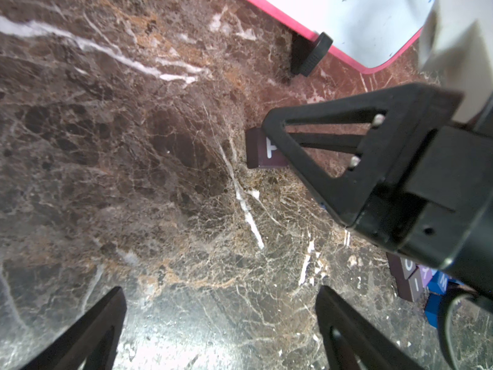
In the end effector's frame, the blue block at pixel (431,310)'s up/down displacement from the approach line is 0.193 meters down.
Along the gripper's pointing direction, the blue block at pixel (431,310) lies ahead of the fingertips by 0.117 meters.
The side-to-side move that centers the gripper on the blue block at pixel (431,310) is 0.295 meters right.
